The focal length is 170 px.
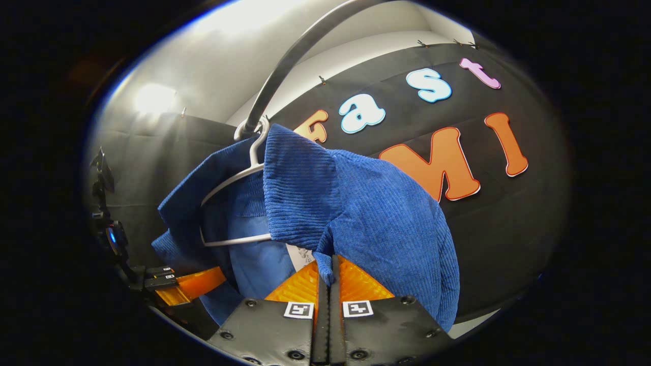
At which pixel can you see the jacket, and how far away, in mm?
(376,218), 148 mm

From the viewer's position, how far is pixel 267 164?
0.483ft

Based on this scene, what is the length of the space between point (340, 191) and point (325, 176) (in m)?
0.02

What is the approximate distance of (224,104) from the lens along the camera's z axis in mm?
1250

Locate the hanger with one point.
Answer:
(234, 178)

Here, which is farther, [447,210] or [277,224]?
[447,210]

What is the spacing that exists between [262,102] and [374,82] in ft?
2.65

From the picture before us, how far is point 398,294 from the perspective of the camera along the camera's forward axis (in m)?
0.12

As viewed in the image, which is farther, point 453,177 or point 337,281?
point 453,177

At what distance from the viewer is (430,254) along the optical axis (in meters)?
0.13

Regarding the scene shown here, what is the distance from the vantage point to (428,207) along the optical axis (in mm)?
150

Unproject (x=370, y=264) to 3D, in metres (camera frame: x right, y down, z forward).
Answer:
(0.042, 0.084, 0.136)

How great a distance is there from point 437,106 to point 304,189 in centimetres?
75.5

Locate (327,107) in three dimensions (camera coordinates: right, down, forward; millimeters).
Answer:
(2, -511, 817)

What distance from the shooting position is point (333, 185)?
0.17 meters

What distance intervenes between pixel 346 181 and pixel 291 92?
1.19 m

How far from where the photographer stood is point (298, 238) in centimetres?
13.8

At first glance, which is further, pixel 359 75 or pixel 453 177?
pixel 359 75

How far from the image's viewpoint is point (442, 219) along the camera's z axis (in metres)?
0.15
